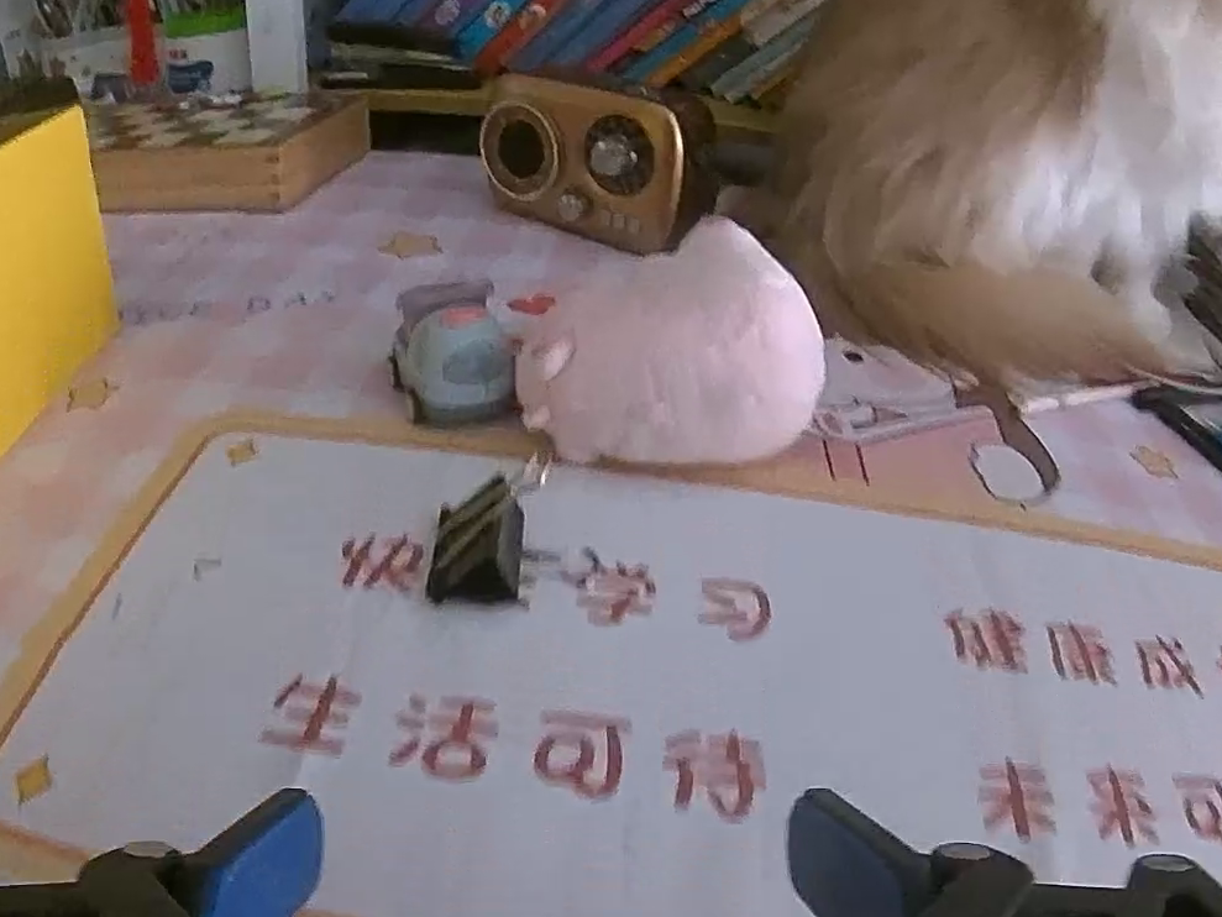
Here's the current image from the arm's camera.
**To switch this shot from landscape to portrait, suppose you rotate it a quarter turn to the left, counterclockwise. Would the fluffy orange-and-white cat then sit below or above the black binder clip?**
above

**If tape were laid horizontally from the left edge of the picture, which would it reach only using more tape, the fluffy orange-and-white cat or the pink plush toy?**
the fluffy orange-and-white cat

**A robot reported the brown retro radio as the less distant object compared with the black binder clip. Was that report accurate?**
no

**In OpenGL-style texture coordinates with v = 0 at the bottom of the image, which has the smaller v, the black binder clip or the fluffy orange-and-white cat?**
the black binder clip

**Someone told to hand over the right one of the black binder clip and the pink plush toy, as seen in this photo, gives the black binder clip. Was that wrong?**
yes

